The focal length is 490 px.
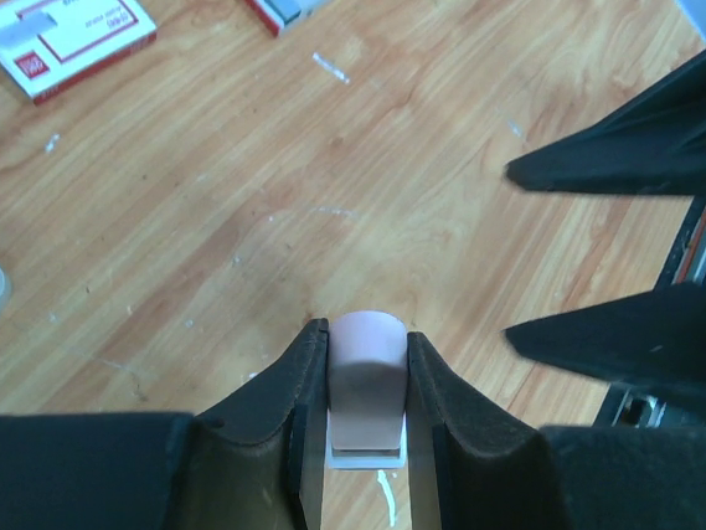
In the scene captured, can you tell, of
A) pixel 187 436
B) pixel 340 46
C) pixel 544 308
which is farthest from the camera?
pixel 544 308

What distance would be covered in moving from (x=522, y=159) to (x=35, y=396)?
213 mm

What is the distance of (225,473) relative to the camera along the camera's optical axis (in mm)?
47

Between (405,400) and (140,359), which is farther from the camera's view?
(140,359)

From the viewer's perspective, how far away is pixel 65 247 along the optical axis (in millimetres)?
222

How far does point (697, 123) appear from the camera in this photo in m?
0.119

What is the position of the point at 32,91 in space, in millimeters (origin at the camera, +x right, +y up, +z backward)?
(-140, 76, -218)

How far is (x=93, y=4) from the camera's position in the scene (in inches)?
9.19

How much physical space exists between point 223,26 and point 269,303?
0.156 metres

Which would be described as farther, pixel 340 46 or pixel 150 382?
pixel 340 46

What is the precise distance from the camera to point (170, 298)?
0.774 feet

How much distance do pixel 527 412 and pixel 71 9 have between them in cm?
33.6

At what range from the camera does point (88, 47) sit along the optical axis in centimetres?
23.0

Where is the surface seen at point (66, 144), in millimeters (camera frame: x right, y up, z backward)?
(-133, 56, -230)

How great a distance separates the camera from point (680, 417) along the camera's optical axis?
355 millimetres

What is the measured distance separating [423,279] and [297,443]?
0.743ft

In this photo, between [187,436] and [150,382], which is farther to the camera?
[150,382]

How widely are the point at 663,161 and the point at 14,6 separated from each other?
26.3 cm

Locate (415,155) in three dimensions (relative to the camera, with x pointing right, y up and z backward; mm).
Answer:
(40, 70, -311)

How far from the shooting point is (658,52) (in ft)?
1.484

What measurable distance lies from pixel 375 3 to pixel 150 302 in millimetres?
237

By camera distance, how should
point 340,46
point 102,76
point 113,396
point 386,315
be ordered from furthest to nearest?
point 340,46 > point 102,76 > point 113,396 > point 386,315

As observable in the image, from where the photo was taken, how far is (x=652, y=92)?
0.418 ft
